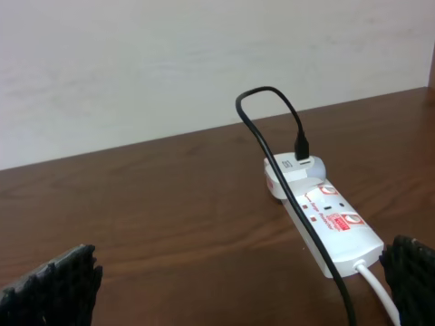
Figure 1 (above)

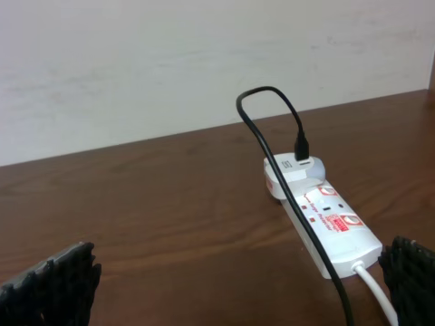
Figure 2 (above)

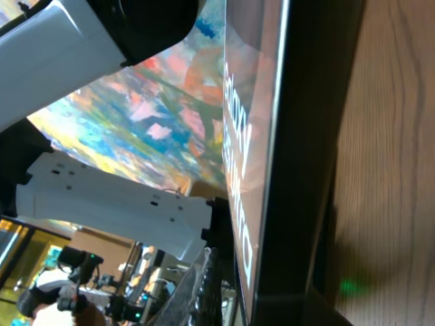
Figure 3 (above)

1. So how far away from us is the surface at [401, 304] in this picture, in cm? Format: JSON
{"estimate_cm": 25.7}
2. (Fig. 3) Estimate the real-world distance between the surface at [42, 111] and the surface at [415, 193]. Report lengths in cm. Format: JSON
{"estimate_cm": 167.2}
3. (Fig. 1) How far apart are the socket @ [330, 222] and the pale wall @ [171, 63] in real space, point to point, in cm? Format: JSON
{"estimate_cm": 41.1}
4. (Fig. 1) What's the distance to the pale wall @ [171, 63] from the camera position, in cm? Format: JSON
{"estimate_cm": 55.6}
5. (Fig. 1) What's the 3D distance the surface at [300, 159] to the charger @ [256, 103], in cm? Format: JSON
{"estimate_cm": 29.0}
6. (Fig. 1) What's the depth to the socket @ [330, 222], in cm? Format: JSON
{"estimate_cm": 30.2}
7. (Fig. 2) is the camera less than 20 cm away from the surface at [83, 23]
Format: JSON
{"estimate": false}
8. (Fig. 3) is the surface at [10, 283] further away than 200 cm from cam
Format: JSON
{"estimate": true}
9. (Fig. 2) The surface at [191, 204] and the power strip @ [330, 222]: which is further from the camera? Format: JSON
{"estimate": "surface at [191, 204]"}
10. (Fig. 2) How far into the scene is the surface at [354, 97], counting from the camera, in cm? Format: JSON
{"estimate_cm": 63.9}
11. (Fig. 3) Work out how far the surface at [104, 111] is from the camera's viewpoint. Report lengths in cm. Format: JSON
{"estimate_cm": 134.2}
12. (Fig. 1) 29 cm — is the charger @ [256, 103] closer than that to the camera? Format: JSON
{"estimate": false}
